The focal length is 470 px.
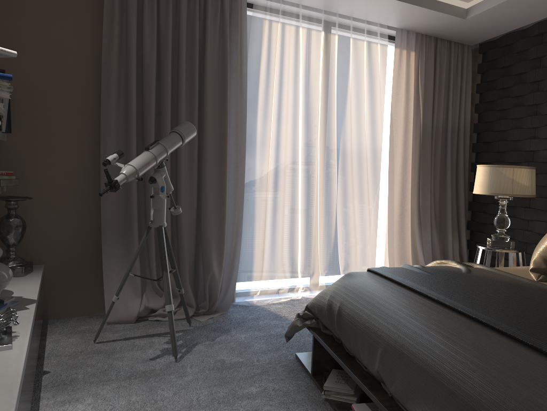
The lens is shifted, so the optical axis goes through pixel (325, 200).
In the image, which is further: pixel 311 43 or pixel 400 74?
pixel 400 74

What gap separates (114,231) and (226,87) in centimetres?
134

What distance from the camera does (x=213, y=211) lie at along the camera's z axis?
11.7 ft

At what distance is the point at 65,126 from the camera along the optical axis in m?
3.24

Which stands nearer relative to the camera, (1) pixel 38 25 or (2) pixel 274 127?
(1) pixel 38 25

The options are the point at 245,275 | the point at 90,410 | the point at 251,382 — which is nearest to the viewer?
the point at 90,410

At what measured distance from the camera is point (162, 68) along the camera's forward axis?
3.40 meters

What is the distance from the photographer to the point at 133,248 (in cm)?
332

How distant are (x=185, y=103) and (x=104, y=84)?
54 cm

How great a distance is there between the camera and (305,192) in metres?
4.14

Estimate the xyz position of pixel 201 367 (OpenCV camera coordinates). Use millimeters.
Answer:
(-693, 928, 2623)

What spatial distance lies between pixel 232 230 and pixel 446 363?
7.98ft

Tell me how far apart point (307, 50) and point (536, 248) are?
2.50 meters

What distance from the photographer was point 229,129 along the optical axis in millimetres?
3695

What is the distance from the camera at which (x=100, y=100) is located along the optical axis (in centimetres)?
333

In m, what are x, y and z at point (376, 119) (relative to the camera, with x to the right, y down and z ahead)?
(0.48, -0.76, 4.39)

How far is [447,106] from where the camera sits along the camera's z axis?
480 cm

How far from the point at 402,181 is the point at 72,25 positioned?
300cm

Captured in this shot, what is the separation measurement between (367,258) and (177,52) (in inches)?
96.2

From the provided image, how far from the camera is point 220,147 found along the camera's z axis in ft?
11.8

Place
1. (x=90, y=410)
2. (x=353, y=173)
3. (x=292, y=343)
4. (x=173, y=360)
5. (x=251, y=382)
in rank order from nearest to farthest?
(x=90, y=410) < (x=251, y=382) < (x=173, y=360) < (x=292, y=343) < (x=353, y=173)

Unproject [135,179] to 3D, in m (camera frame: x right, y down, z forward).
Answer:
(-1.07, -0.12, 2.65)

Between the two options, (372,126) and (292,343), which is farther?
(372,126)
